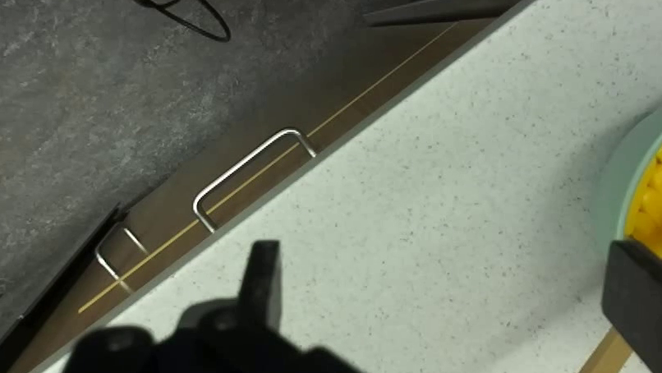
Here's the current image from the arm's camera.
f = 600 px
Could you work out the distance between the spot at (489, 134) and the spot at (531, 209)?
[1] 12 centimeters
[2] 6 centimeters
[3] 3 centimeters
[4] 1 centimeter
2
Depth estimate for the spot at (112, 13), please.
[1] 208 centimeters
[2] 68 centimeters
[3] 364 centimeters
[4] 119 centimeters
4
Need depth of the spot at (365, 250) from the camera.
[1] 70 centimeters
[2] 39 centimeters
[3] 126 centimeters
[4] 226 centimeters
2
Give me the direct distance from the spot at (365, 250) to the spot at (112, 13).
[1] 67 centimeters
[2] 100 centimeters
2
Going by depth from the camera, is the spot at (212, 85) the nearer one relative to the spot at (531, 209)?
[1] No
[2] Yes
1
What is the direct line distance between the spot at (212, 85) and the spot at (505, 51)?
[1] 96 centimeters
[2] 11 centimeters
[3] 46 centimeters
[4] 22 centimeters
1
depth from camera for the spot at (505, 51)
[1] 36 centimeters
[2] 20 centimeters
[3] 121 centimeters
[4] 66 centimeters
1
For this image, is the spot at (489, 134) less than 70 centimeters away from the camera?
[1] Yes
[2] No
1
